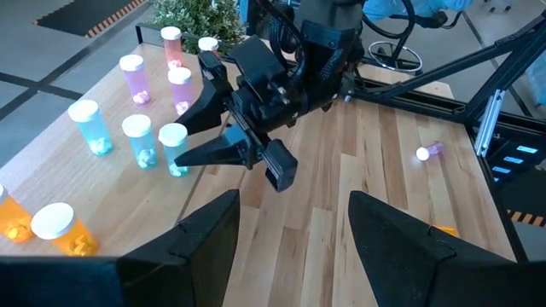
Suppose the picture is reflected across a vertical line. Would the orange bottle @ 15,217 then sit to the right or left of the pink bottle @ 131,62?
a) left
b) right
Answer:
b
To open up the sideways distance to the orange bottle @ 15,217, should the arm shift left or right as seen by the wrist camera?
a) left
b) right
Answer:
b
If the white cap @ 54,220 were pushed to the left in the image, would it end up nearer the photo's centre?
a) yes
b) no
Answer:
b
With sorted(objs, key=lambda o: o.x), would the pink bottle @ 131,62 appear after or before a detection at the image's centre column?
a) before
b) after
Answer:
a
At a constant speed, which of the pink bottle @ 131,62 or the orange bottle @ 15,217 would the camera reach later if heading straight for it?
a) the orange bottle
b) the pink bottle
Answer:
b
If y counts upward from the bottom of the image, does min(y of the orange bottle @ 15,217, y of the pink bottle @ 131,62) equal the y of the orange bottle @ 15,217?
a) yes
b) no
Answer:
a
